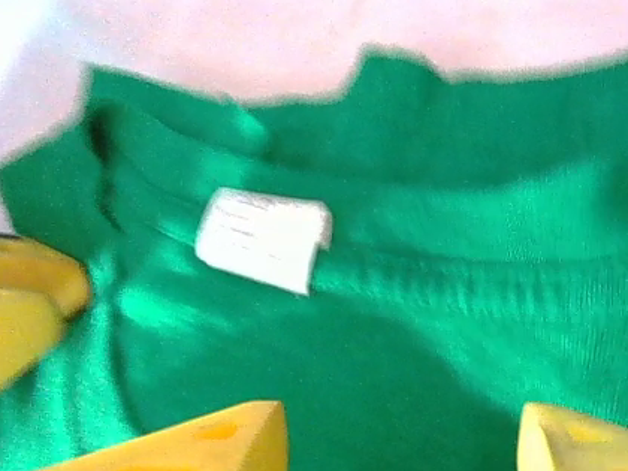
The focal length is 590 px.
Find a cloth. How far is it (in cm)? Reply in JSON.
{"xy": [574, 239], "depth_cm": 11.5}
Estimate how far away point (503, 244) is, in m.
0.121
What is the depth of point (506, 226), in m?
0.121
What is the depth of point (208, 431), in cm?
8.0
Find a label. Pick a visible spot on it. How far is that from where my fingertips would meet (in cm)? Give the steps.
Where the fingertips would meet: pixel (403, 431), depth ≈ 9.4 cm
Label: pixel (259, 236), depth ≈ 14.3 cm
Ahead = object depth − fingertip depth = 14.3 − 9.4 = 4.9 cm
Right of the fingertips ≈ -3.4 cm
Down from the fingertips ≈ -3.0 cm
Total distance = √(ahead² + right² + down²) = √(4.9² + (-3.4)² + (-3.0)²) = 6.7 cm
